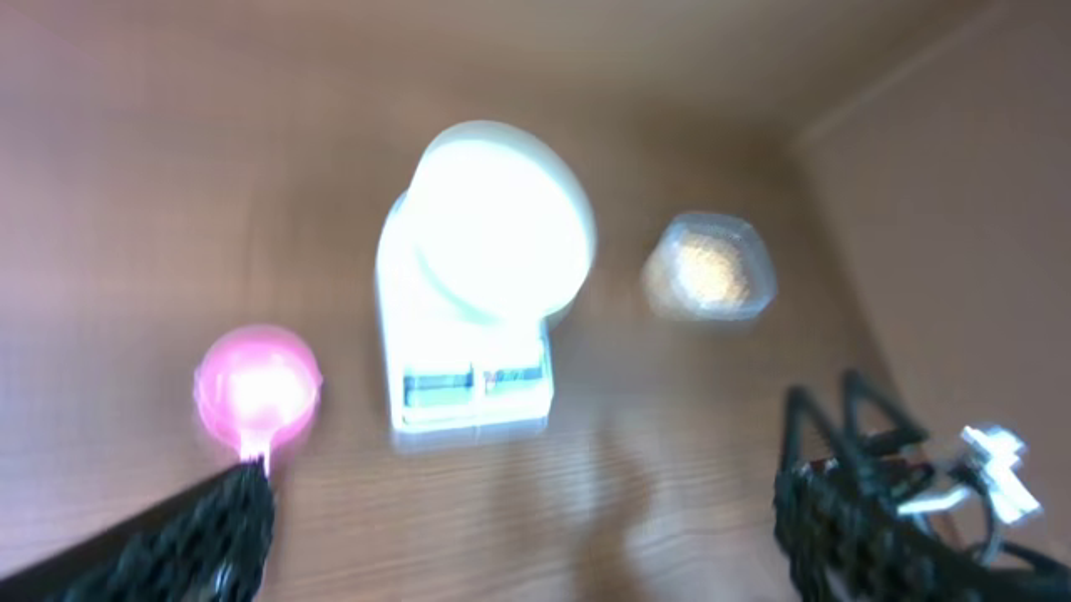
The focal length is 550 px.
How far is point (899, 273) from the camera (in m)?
0.870
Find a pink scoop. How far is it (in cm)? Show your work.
Pixel: (258, 378)
Edge pixels: (211, 346), (302, 428)
Span in the image = √((302 − 211)² + (428 − 346)²) = 122 px
Physical span ≈ 8.6 cm
Depth = focal length × physical span / span in the image = 550 × 8.6 / 122 = 38.8 cm
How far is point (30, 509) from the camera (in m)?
0.309
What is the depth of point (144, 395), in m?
0.354
